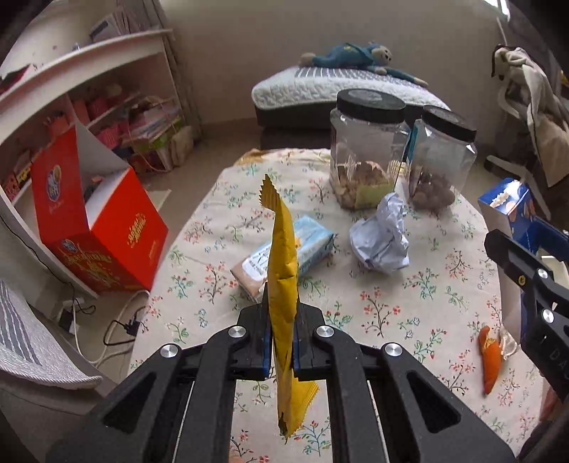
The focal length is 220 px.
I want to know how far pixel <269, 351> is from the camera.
0.072 m
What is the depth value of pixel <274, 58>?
0.816 m
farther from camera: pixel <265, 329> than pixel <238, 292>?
no
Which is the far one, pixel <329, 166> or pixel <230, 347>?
pixel <329, 166>
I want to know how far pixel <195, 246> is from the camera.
0.310 m
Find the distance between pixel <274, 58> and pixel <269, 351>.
1.176 m
